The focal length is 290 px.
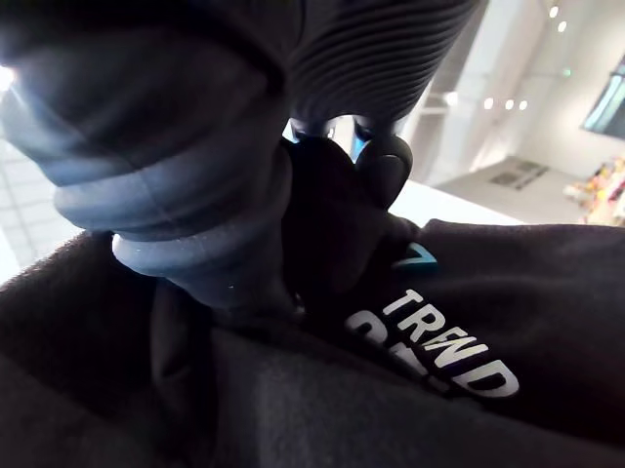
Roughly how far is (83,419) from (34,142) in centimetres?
5.5

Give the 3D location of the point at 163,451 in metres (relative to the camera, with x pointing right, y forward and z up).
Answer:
(-0.031, 0.065, -0.046)

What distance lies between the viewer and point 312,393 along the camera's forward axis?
0.065 m

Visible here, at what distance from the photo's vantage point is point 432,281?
0.126m

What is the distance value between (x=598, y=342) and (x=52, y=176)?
16.2 centimetres

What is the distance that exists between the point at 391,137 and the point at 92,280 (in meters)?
0.108

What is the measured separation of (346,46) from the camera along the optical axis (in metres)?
0.070

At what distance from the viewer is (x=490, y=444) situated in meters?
0.060

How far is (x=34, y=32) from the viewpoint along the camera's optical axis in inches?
1.38

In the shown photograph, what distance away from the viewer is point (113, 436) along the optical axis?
6.2 centimetres

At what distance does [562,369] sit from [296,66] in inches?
4.91

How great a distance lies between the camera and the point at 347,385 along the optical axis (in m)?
0.068

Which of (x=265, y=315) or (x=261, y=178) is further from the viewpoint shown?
(x=265, y=315)

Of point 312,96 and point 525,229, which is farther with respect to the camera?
point 525,229

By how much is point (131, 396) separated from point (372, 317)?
0.260 feet

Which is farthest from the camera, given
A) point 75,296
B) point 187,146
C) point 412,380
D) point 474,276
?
point 474,276

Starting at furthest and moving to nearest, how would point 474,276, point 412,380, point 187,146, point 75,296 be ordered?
point 474,276 → point 412,380 → point 75,296 → point 187,146

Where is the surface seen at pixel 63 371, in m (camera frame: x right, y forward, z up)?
(-0.053, 0.065, -0.029)

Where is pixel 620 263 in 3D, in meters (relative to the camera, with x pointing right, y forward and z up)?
(0.143, 0.130, -0.009)

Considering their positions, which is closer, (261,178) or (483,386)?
(261,178)

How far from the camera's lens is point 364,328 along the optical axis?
108 mm

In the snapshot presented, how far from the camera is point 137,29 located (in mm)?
38
